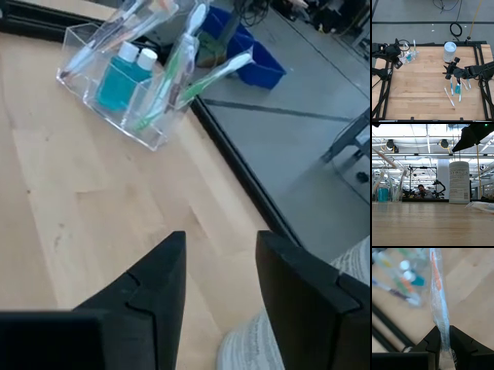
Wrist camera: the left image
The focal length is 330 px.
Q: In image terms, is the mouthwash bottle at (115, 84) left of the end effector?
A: yes
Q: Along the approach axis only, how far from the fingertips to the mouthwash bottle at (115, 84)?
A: Something like 37.3 cm.
